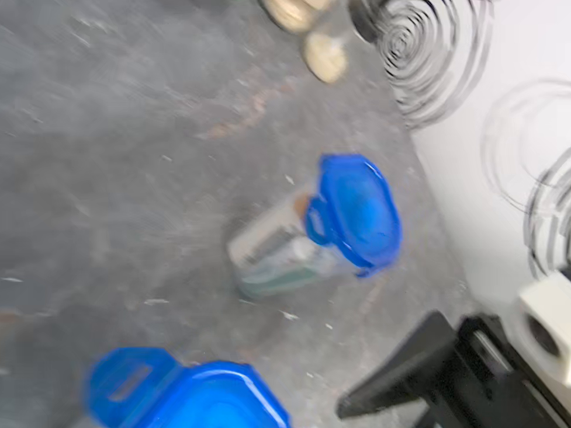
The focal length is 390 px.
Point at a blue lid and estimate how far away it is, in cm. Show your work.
Pixel: (353, 216)
Endpoints: (354, 154), (354, 263)
Apparent size = 263 - 154 = 109 px
True size ≈ 8.1 cm
Depth = focal length · true size / apparent size = 390 · 8.1 / 109 = 29.0 cm
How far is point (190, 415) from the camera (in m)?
0.161
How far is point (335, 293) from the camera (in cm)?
45.8
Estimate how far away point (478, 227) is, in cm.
72.1
